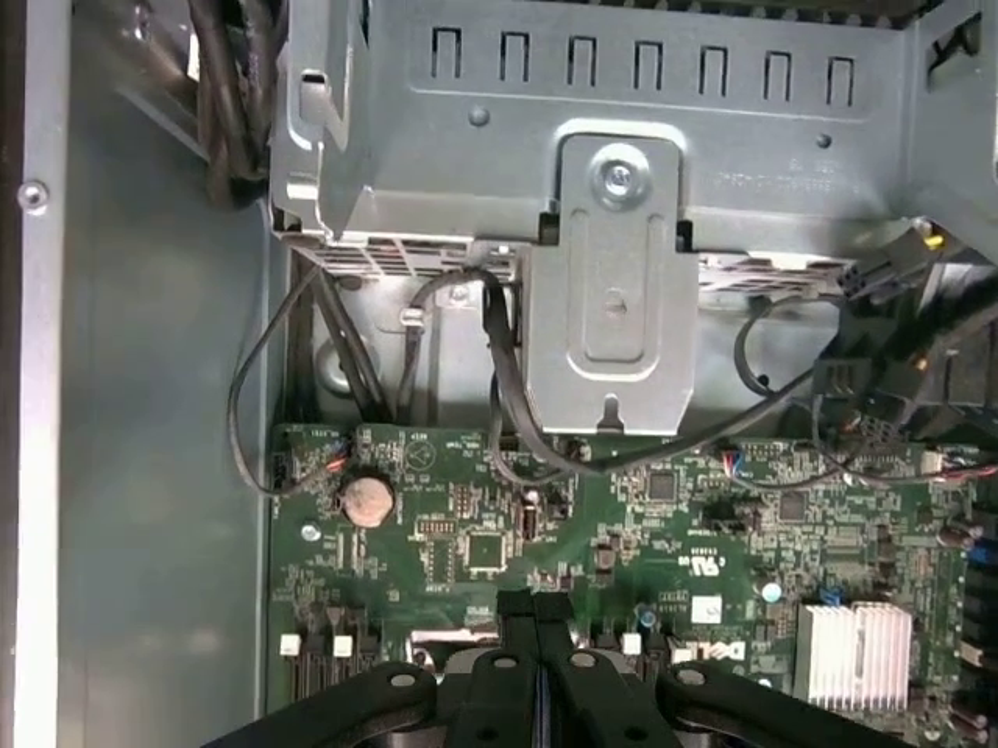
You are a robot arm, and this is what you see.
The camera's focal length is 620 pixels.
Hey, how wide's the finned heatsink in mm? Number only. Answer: 49
